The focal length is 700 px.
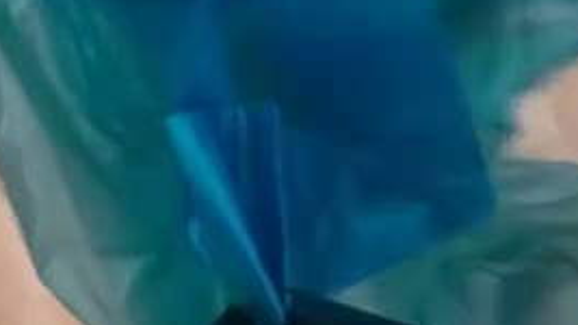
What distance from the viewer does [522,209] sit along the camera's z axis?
0.28m

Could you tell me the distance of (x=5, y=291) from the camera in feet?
1.09

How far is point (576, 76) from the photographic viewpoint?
35.5 cm

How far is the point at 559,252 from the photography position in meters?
0.26

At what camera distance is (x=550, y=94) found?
35.4 cm
